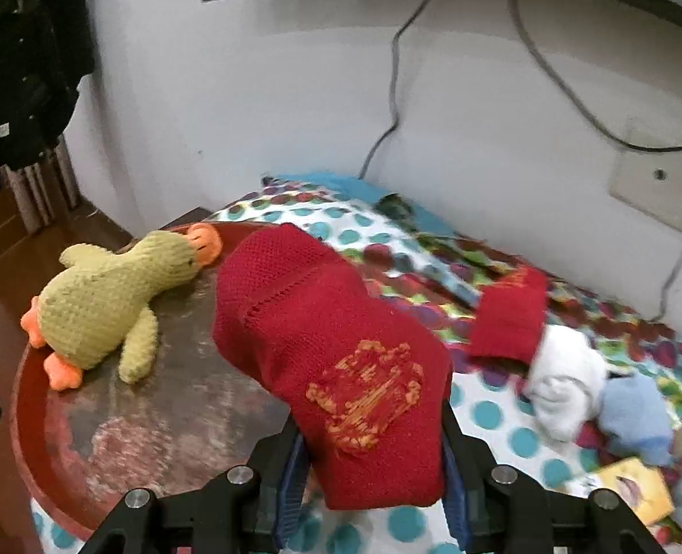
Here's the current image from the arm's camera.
Seen from the camera, the red sock at (338, 364) lies at a depth of 96 mm.
Between the yellow plush duck at (108, 301) and pixel (559, 374), the greater distance from the camera belongs to the yellow plush duck at (108, 301).
Depth-wise, of pixel (484, 526) and pixel (107, 325), the nearer is pixel (484, 526).
Pixel (306, 178) is more remote from the camera than the white rolled sock at (565, 382) by 299 mm.
Between the yellow packet at (634, 488) and pixel (611, 221), the one closer to the camera is the yellow packet at (634, 488).
